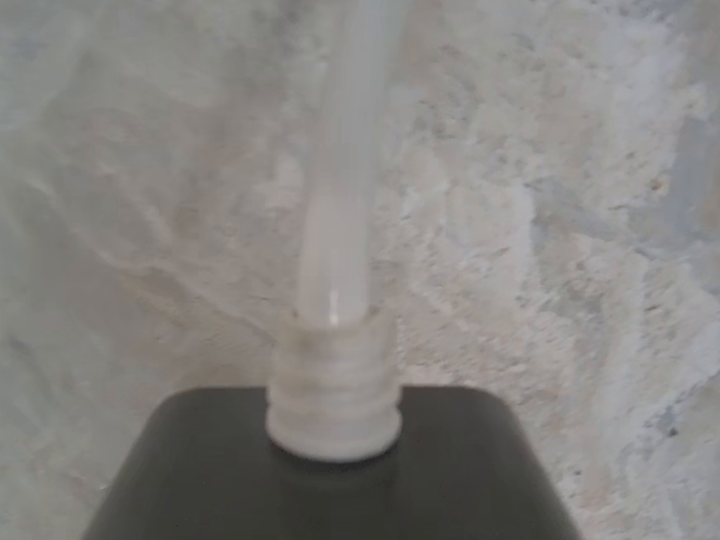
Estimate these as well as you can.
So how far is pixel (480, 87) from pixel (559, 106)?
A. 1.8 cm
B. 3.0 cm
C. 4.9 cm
A.
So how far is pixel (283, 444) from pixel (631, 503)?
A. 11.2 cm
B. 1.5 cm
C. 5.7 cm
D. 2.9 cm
A.
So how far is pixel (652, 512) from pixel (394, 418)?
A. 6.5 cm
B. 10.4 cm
B.
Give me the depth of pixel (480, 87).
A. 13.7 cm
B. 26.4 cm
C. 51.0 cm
A.
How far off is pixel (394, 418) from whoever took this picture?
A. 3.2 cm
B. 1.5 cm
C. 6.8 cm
C.
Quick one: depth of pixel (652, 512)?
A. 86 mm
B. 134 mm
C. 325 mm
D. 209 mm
B.
